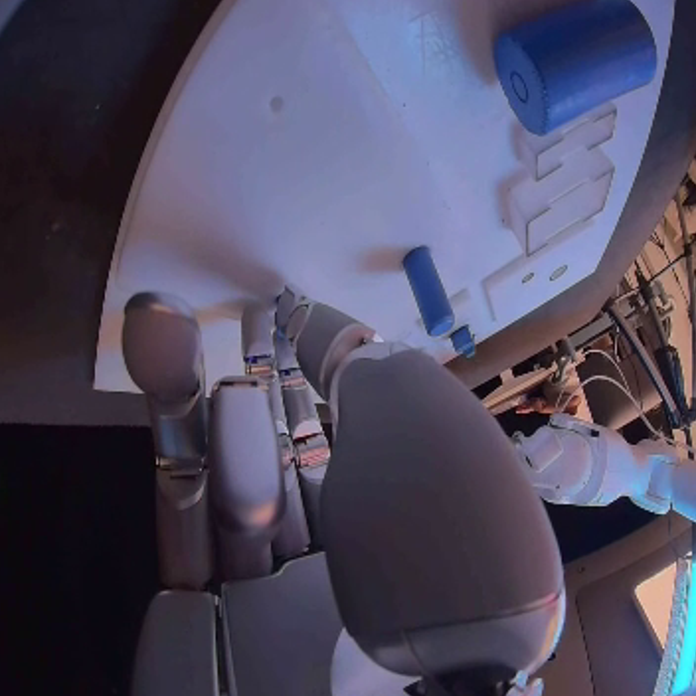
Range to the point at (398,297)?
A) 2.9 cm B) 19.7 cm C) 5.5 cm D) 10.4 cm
B
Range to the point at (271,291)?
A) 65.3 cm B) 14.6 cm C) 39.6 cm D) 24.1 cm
B
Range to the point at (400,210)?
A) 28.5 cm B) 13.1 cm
B
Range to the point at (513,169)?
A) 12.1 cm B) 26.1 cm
A
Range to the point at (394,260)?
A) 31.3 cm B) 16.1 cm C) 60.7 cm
B
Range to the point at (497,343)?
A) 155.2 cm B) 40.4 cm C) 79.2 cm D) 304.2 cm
B
